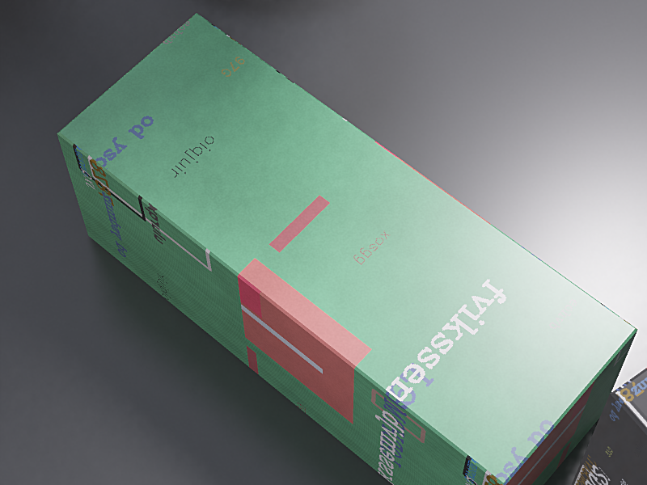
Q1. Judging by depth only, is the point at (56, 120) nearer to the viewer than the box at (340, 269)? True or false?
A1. false

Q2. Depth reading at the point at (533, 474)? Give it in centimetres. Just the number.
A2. 46.3

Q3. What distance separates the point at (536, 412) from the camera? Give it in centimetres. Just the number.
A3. 43.8

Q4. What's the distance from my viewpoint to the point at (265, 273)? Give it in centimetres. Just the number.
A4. 46.2

